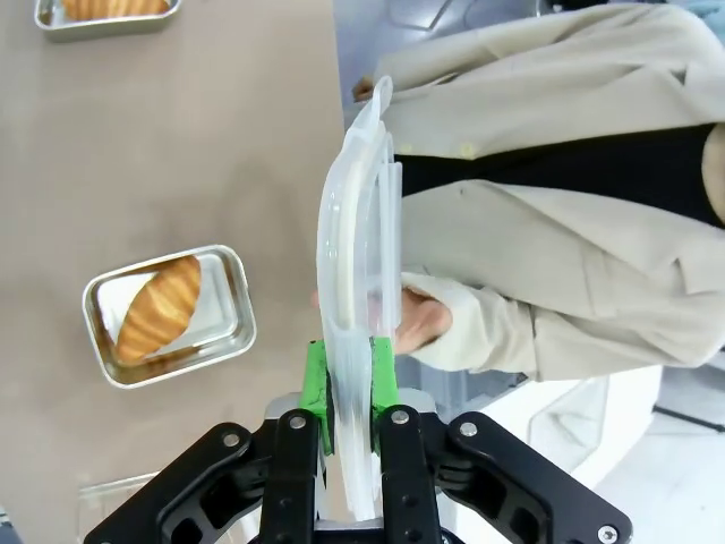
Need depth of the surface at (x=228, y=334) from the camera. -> 49.8 cm
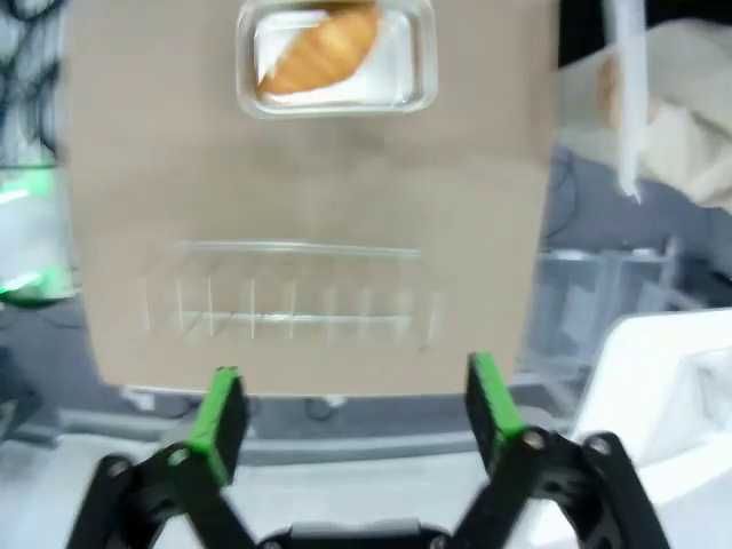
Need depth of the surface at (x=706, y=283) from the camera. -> 158.1 cm
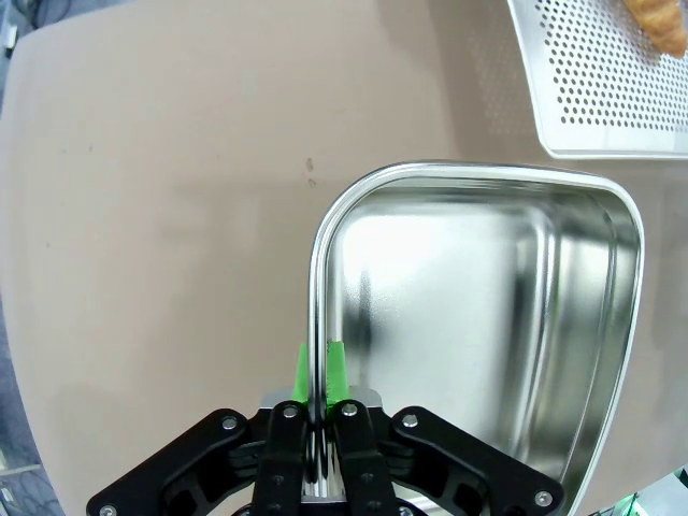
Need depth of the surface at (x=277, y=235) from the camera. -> 29.9 cm
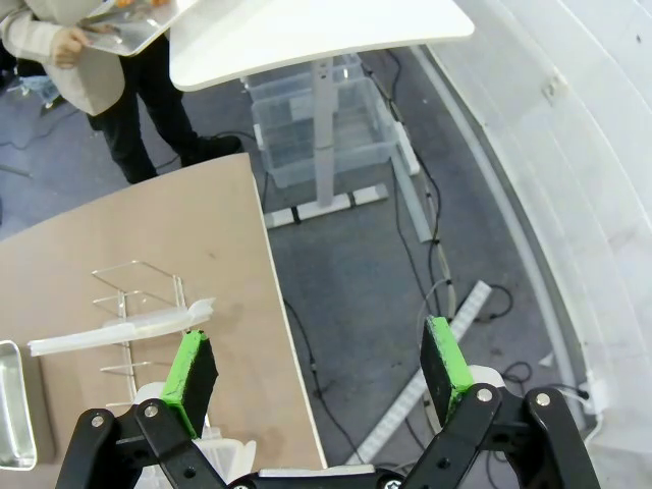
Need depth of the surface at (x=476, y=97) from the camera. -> 145.3 cm
